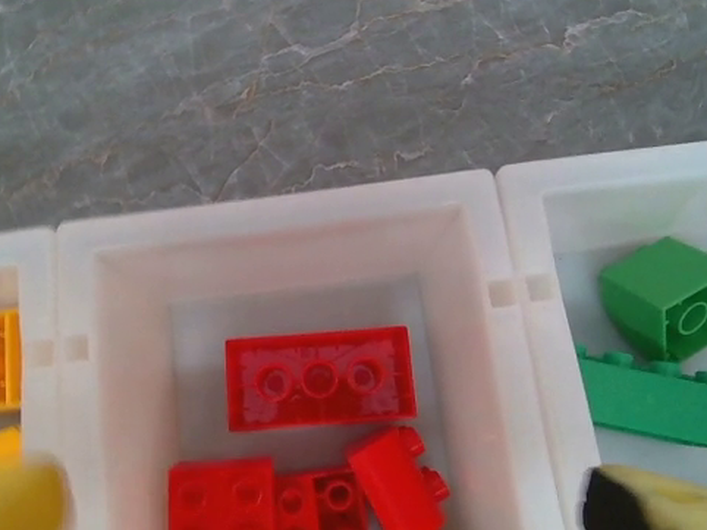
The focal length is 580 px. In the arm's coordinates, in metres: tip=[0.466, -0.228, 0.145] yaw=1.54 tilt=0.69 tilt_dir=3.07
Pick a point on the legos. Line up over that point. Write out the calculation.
Legos: pixel (319, 379)
Spot straight below the gripper: (312, 457)
Gap right in the image ≈ 0.002 m
Gap up in the image ≈ 0.027 m
Image right, in the arm's axes = (cos(yaw), sin(yaw)) = (cos(1.54), sin(1.54)) = (0.031, 1.000)
Image up, in the arm's axes = (-sin(yaw), cos(yaw)) = (-1.000, 0.031)
Move = gap right × image right + gap up × image up = 0.002 × (0.031, 1.000) + 0.027 × (-1.000, 0.031) = (-0.027, 0.003) m
Goal = tip + move = (0.466, -0.228) + (-0.027, 0.003) = (0.439, -0.225) m
Length of the move = √((-0.027)² + 0.003²) = 0.027 m
Lined up to begin with (within 0.02 m)? 0.027 ≥ 0.02, so no
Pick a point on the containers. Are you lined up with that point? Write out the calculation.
Containers: pixel (289, 210)
Spot straight below the gripper: (312, 457)
Gap right in the image ≈ -0.006 m
Gap up in the image ≈ 0.068 m
Image right, in the arm's axes = (cos(yaw), sin(yaw)) = (cos(1.54), sin(1.54)) = (0.031, 1.000)
Image up, in the arm's axes = (-sin(yaw), cos(yaw)) = (-1.000, 0.031)
Move = gap right × image right + gap up × image up = -0.006 × (0.031, 1.000) + 0.068 × (-1.000, 0.031) = (-0.068, -0.004) m
Goal = tip + move = (0.466, -0.228) + (-0.068, -0.004) = (0.398, -0.232) m
Length of the move = √((-0.068)² + (-0.004)²) = 0.068 m
Lined up (within 0.02 m)? 0.068 ≥ 0.02, so no
